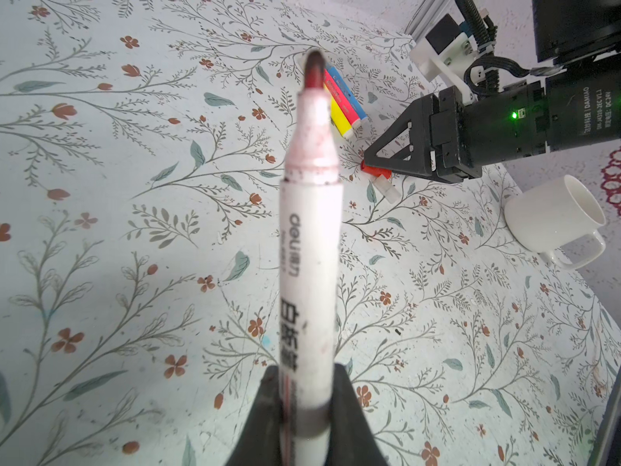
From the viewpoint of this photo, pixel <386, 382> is 23 centimeters away.
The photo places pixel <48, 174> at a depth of 19 centimeters.
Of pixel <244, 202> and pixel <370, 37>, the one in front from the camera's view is pixel <244, 202>.
